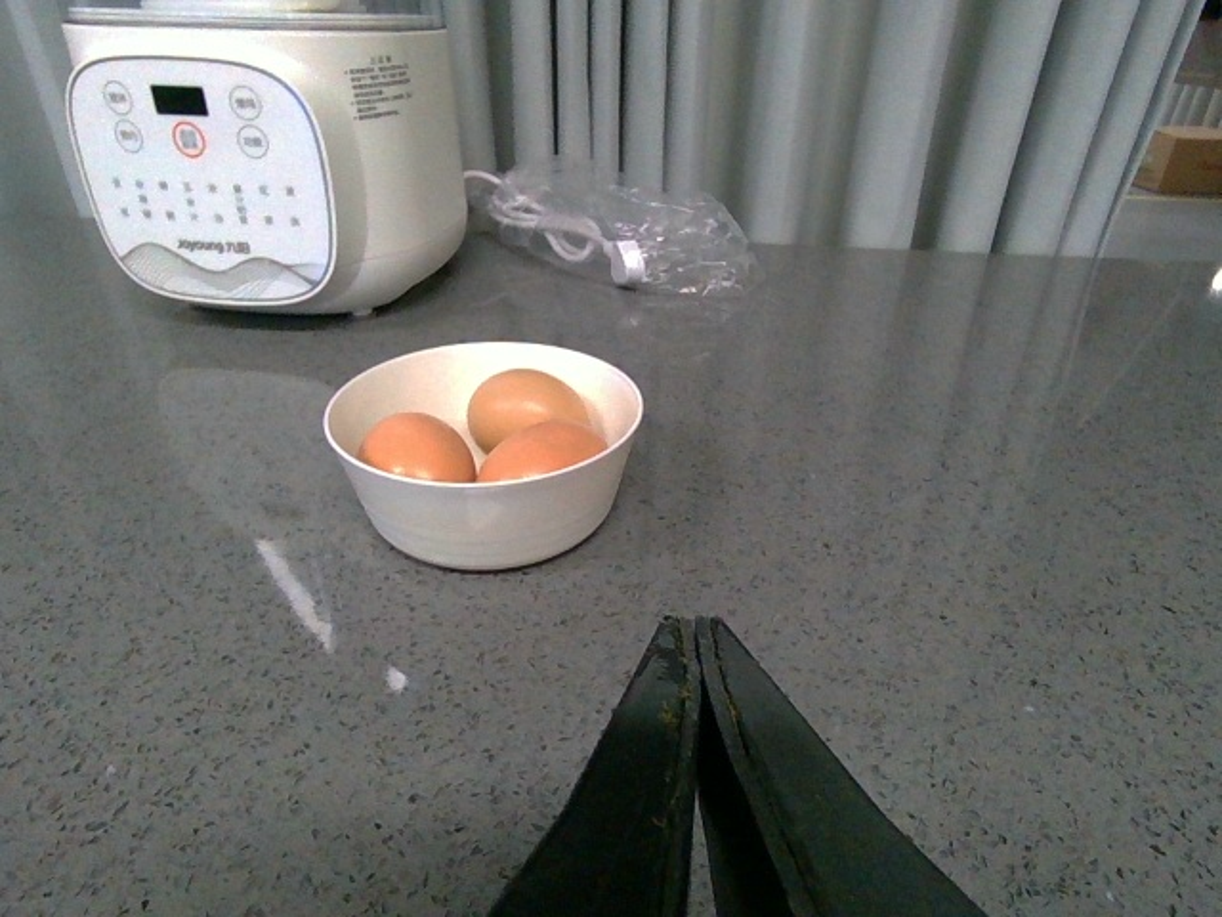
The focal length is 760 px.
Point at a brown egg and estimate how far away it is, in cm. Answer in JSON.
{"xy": [413, 444], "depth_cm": 27.3}
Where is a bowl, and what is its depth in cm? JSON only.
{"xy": [510, 524], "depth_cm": 25.6}
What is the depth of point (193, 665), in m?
0.238
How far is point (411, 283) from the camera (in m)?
0.505
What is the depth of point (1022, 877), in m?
0.184
